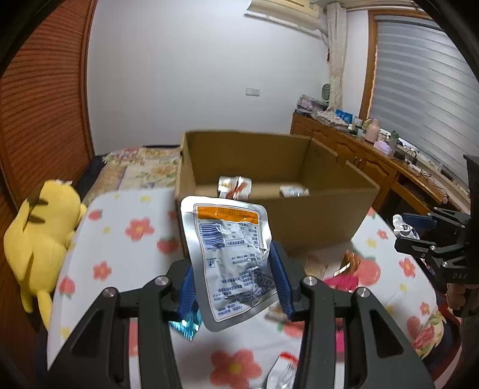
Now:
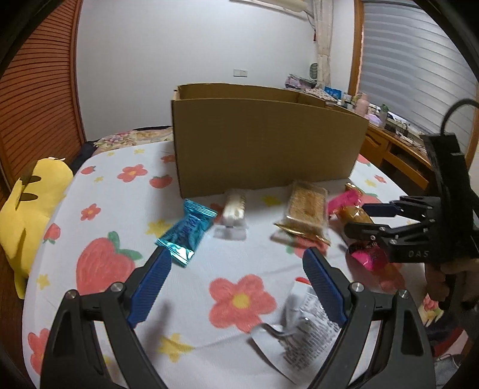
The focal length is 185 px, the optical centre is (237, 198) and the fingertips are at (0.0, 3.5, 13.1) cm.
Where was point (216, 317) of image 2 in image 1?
[215, 379]
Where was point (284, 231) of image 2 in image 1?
[278, 310]
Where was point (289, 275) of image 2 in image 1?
[276, 350]
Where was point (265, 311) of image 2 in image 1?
[253, 376]
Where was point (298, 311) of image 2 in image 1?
[276, 381]
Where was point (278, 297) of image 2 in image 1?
[264, 367]
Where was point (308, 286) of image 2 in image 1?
[288, 362]
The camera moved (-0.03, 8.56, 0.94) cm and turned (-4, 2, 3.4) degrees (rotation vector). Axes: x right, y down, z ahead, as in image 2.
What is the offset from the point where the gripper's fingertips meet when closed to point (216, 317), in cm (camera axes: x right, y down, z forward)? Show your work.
In image 1: (215, 379)
Lens distortion: too large to triangulate
Estimated depth ~ 12.0 cm
Right of the camera ~ -1.6 cm
Down from the camera ~ 9.2 cm
Offset = (right, down, depth) - fingertips = (-1.6, 9.2, 12.0) - (0.0, 3.5, 13.1) = (-1.6, 5.7, -1.1) cm
If I closed now, would that point be between the fingertips? no
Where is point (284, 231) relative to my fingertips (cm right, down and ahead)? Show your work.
In image 1: (278, 310)
Lens distortion: too large to triangulate
Estimated depth ~ 19.8 cm
Right of the camera ~ 5.2 cm
Down from the camera ~ 3.7 cm
Offset = (right, down, depth) - fingertips = (5.2, 3.7, 19.8) - (0.0, 3.5, 13.1) = (5.2, 0.2, 6.7) cm
If I closed now, would that point be between the fingertips? no
